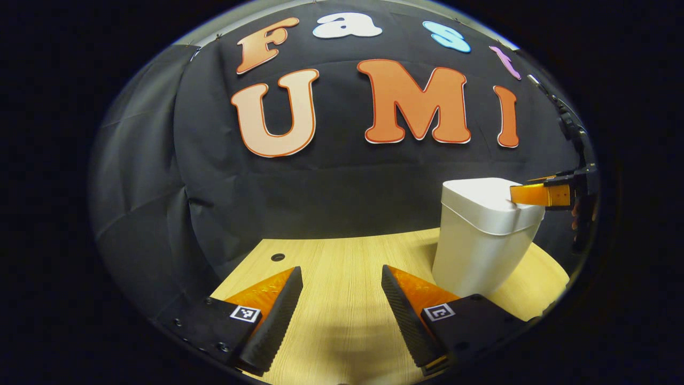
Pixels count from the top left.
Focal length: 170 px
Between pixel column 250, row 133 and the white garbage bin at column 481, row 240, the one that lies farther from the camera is pixel column 250, row 133.
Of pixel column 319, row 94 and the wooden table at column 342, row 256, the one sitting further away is the wooden table at column 342, row 256.
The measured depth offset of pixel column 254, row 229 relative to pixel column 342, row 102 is 17.9 cm.
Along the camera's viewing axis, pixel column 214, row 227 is 50.0 cm out.
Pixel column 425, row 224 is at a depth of 59.8 cm.
